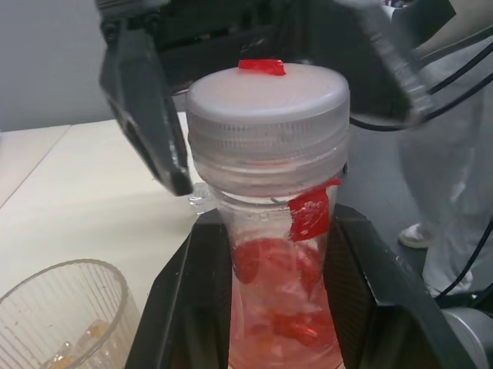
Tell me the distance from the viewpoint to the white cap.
Roughly 56 mm from the viewpoint.
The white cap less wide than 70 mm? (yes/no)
yes
